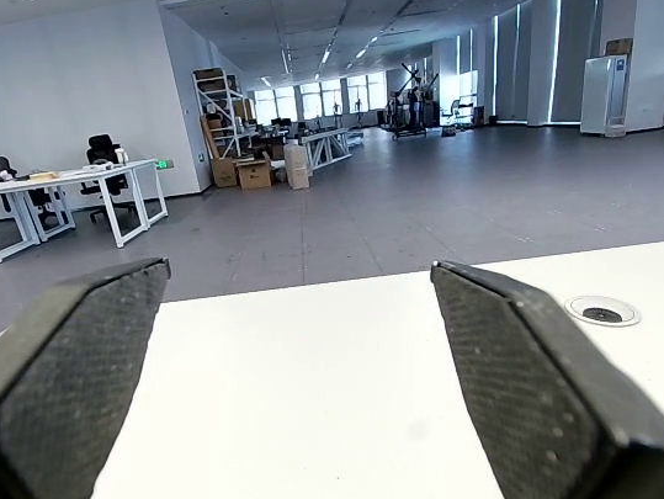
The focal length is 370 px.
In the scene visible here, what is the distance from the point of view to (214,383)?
0.327 metres

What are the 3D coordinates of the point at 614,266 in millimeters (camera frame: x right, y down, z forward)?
(326, 20, 456)

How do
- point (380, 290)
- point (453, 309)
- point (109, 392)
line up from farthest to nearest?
point (380, 290) > point (453, 309) > point (109, 392)

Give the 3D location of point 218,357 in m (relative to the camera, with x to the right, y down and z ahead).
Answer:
(-0.113, 0.108, 0.363)

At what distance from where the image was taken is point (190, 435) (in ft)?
0.898

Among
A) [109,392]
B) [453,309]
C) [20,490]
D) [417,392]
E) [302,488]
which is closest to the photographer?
[20,490]

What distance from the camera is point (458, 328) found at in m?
0.087

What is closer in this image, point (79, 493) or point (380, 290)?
point (79, 493)

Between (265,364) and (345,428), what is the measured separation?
10.8 centimetres

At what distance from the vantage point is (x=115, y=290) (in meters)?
0.073

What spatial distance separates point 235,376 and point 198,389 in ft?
0.109

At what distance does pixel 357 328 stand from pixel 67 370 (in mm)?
344

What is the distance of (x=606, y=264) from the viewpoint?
461mm

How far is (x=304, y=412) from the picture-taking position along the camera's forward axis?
28.7 cm

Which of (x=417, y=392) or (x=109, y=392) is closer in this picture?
(x=109, y=392)

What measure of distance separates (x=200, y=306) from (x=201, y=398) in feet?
0.575

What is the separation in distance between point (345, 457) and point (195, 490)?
0.098m

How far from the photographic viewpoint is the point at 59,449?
5.5 centimetres

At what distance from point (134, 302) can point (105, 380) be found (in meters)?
0.018

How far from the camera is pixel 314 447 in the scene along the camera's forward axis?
0.839 feet

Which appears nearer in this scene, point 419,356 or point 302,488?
point 302,488

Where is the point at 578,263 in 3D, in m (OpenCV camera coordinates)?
(0.296, 0.017, 0.472)

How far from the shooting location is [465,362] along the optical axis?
0.085m
